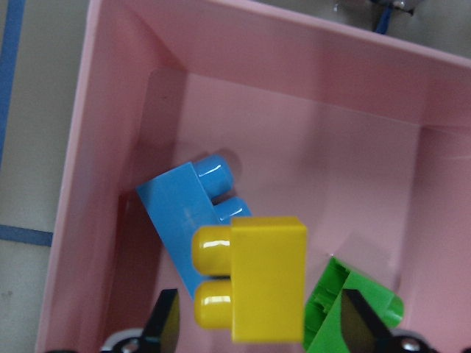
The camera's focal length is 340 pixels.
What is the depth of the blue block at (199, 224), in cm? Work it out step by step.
Physical size: about 5.8 cm
Edge pixels: (163, 243), (244, 202)
Apparent size = sqrt((244 - 163)^2 + (243 - 202)^2) = 91 px
Depth = focal length * physical size / apparent size = 340 * 5.8 / 91 = 21.7 cm
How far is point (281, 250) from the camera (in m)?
0.155
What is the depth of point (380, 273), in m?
0.272
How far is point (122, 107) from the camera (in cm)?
19.2
